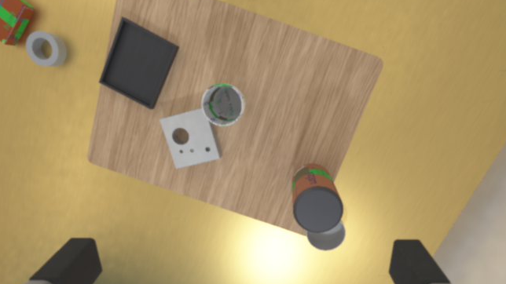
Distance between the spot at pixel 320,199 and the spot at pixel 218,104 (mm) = 215
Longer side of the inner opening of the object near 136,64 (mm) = 99
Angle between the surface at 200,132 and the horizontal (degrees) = 0
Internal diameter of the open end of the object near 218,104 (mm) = 52
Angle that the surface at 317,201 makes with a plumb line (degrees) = 90
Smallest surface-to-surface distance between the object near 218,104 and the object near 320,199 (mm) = 124
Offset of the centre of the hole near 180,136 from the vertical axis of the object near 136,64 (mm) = 126
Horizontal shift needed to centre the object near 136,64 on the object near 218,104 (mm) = 155
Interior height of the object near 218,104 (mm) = 79
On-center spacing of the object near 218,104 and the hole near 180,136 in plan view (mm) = 97
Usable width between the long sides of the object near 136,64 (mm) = 82
